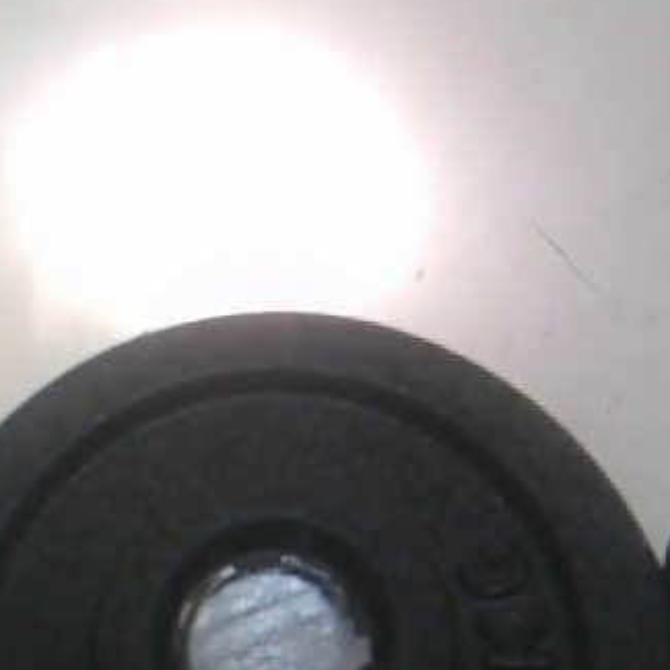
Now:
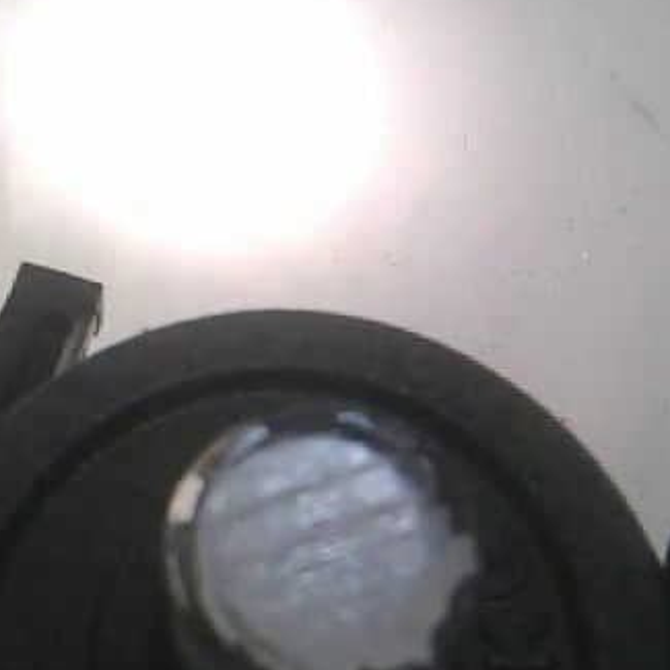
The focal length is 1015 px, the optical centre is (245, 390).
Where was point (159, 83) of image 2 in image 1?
[164, 213]
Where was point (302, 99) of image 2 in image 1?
[286, 231]
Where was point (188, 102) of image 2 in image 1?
[190, 230]
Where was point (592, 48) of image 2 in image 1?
[519, 196]
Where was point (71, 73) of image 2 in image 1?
[87, 201]
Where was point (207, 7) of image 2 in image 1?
[204, 147]
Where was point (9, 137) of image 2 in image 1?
[32, 256]
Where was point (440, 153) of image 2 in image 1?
[402, 282]
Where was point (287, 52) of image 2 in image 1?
[273, 190]
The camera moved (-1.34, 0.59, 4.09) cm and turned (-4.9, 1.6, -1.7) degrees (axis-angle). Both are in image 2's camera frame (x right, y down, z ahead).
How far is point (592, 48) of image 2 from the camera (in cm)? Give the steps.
Match in image 1: (519, 196)
Lens distortion: small
Corrected for the turn = (519, 196) rotated by (4.9, -1.6, 1.7) degrees = (501, 114)
Shift in x = 501 - 592 = -91 px
Pixels from centre = 501 - 245 = 256 px
Depth = (focal length * move right - pixels from centre * move ahead) / shift = (1015 * (-1.34) - 256 * 4.09) / (-91) = (-1360.1 - 1047.04) / (-91) = -2407.14 / (-91) = 26.5 cm
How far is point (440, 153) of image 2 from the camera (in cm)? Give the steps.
Match in image 1: (402, 282)
Lens distortion: small
Corrected for the turn = (402, 282) rotated by (4.9, -1.6, 1.7) degrees = (379, 198)
Shift in x = 379 - 440 = -61 px
Pixels from centre = 379 - 245 = 134 px
Depth = (focal length * move right - pixels from centre * move ahead) / shift = (1015 * (-1.34) - 134 * 4.09) / (-61) = (-1360.1 - 548.06) / (-61) = -1908.16 / (-61) = 31.3 cm
